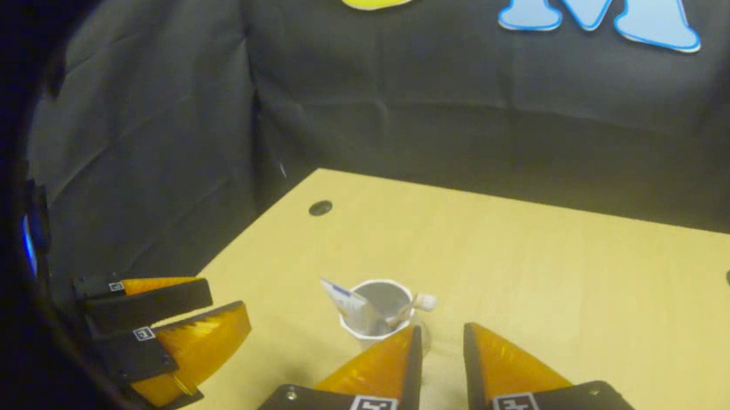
Tell me which of pixel (595, 80) and pixel (410, 78) is more distant from the lens.
Pixel (410, 78)
Looking at this photo, what's the depth of pixel (495, 79) (metres)?
Around 0.410 meters
What is the true 3D distance from pixel (410, 78) to pixel (404, 91) (metres)?
Around 0.036 meters
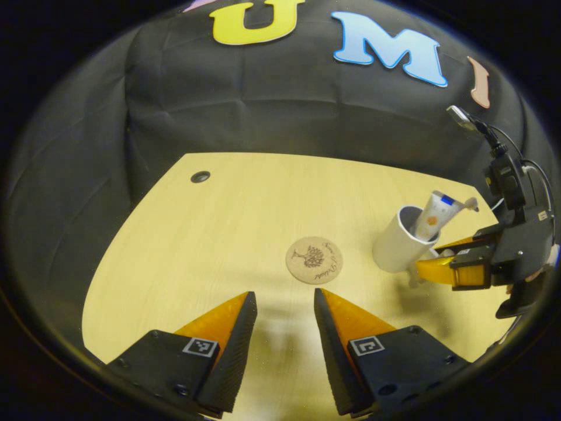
Tell me which of pixel (387, 278) and pixel (259, 204) is more distant from the lens.
Pixel (259, 204)
Looking at this photo, what's the depth of pixel (142, 133) (metres)?
Around 0.555 meters
What is the true 3D distance from pixel (193, 150) to pixel (409, 271) (metres)?
Around 0.762 meters
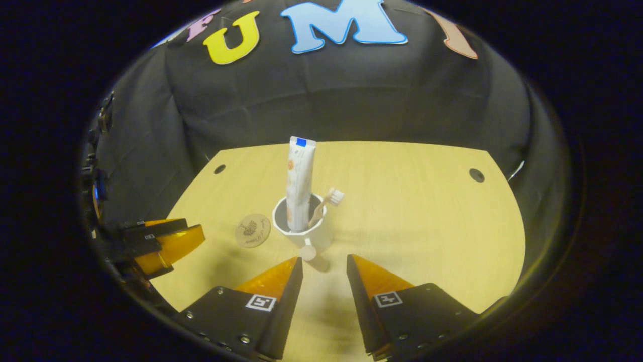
Tell me which of pixel (422, 254) and pixel (350, 265) is more distant from the lens.
Pixel (422, 254)
Looking at this photo, what's the depth of pixel (388, 214) (metres)?
Around 0.292 meters
What is the true 3D distance from pixel (228, 148) to pixel (422, 254) (metres)?
Around 0.879 meters
